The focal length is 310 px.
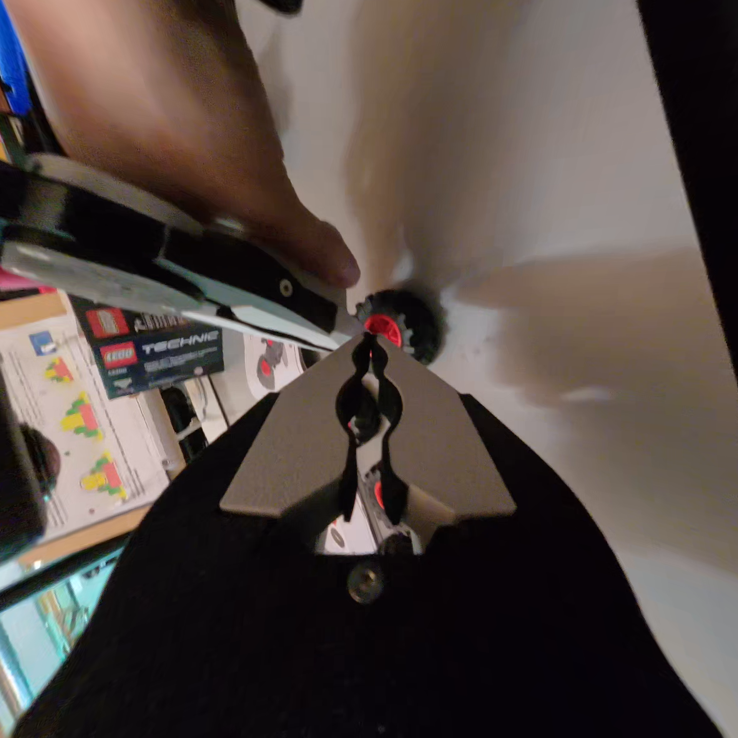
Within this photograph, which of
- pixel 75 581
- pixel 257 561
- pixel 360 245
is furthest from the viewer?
pixel 75 581

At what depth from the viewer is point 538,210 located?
0.134 meters

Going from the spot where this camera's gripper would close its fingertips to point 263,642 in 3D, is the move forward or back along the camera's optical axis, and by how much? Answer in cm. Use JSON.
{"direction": "back", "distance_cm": 10.9}

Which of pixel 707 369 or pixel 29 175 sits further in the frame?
pixel 707 369

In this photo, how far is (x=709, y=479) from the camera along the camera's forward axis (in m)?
0.121

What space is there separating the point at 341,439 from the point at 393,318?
109 millimetres

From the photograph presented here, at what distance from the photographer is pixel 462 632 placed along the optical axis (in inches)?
1.75

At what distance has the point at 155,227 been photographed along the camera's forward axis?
8.3 centimetres

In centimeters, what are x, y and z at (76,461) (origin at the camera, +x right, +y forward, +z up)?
(-40.2, 42.5, -12.7)

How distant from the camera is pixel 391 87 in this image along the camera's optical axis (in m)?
0.163

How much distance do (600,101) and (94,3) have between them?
0.487 feet

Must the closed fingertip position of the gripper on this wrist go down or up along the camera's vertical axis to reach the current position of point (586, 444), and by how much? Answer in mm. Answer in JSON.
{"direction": "down", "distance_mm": 51}

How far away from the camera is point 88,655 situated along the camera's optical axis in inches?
1.79

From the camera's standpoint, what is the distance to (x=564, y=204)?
127mm

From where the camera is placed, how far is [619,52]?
0.344 feet

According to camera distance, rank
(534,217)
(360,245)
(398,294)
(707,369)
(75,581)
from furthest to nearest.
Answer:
(75,581), (360,245), (398,294), (534,217), (707,369)

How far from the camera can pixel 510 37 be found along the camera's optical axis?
123 mm

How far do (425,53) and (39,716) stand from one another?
232 millimetres

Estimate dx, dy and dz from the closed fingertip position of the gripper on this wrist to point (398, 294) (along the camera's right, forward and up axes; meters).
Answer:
(0.017, 0.030, 0.029)

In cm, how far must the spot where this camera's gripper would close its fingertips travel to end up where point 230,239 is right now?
7.7

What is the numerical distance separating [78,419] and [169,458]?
0.424 ft

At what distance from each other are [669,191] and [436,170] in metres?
0.096

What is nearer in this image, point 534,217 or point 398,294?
point 534,217

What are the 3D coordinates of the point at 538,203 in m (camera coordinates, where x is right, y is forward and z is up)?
(0.073, 0.133, 0.071)

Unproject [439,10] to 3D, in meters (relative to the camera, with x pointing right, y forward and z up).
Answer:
(0.031, 0.137, 0.159)

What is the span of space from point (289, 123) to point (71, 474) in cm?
51.5

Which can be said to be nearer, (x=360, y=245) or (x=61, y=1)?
(x=61, y=1)
